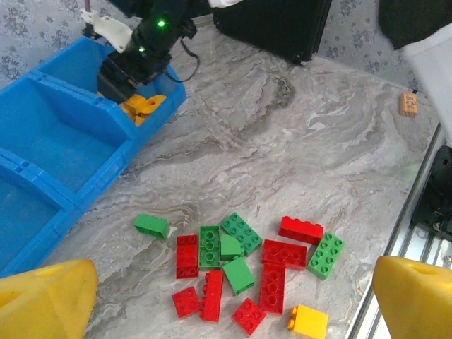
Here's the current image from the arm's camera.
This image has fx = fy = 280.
Tell me how long the green brick near (x=322, y=261) is, end to end. Tell me briefly.
Probably 66 mm.

How wide should I open the fingers to get around the green lego near (x=239, y=275)? Tell me briefly.
Roughly 32 mm.

Along the viewing direction, how far away is the green brick near (x=322, y=261)? Tell me briefly.
That's 402 mm.

For my lab report, what is the width of the red lego near (x=248, y=316)? Tell me briefly.
Looks like 32 mm.

